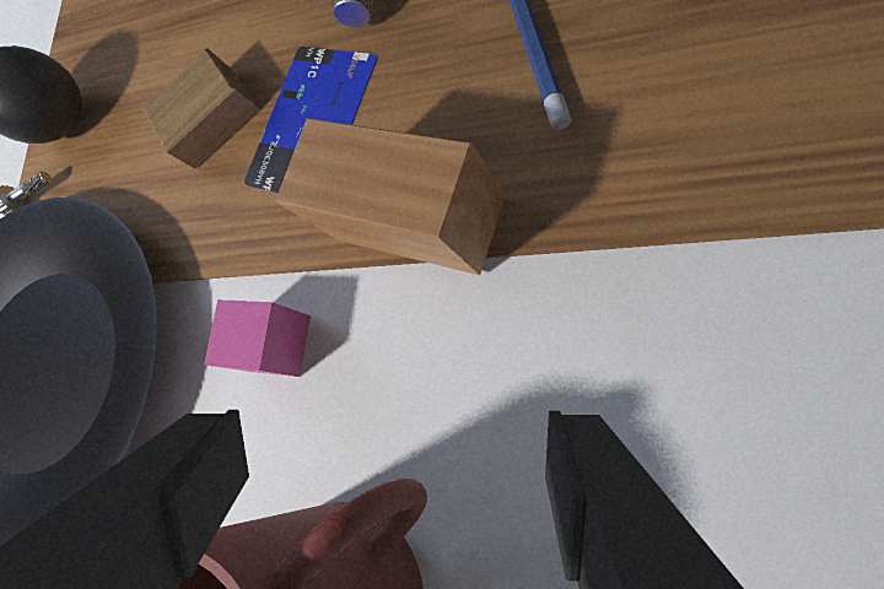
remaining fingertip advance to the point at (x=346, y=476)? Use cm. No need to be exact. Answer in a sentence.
Counting only the direction the gripper points, the point at (x=346, y=476) is ahead of the jaw tips by 12 cm.
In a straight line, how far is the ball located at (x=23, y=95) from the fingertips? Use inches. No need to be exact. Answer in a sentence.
The ball located at (x=23, y=95) lies roughly 14 in from the fingertips.
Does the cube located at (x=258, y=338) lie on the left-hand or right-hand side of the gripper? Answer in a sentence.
Relative to my fingers, the cube located at (x=258, y=338) is on my left.
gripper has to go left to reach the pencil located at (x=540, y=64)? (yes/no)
No.
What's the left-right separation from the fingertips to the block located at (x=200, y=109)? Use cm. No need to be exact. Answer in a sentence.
Laterally, the block located at (x=200, y=109) lies away from the gripper tips by 13 cm to the left.
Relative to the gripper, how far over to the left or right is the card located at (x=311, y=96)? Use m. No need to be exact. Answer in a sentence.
The off-center distance of the card located at (x=311, y=96) from the gripper centerline is 0.07 m to the left.
